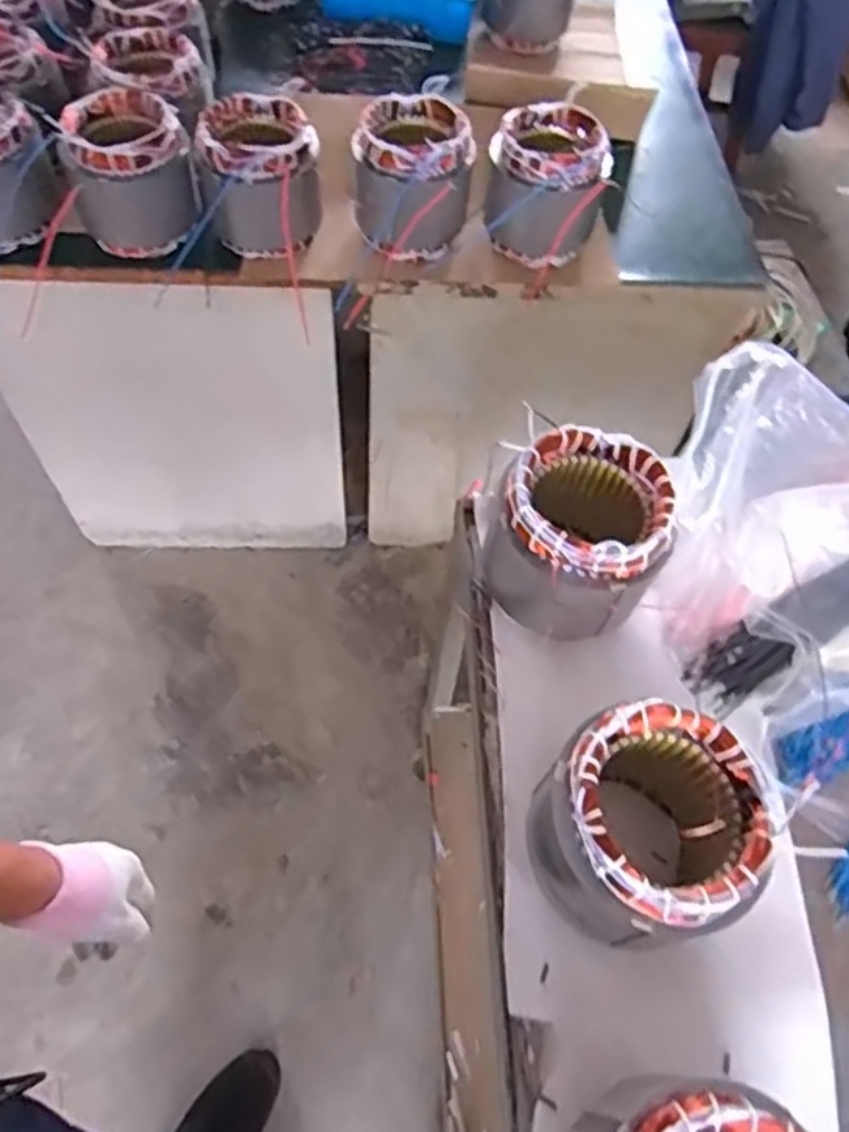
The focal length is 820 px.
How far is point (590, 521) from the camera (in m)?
0.67
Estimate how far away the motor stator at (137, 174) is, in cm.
108.3
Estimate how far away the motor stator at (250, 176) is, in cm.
108.3
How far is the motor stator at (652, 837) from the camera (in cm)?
61.0
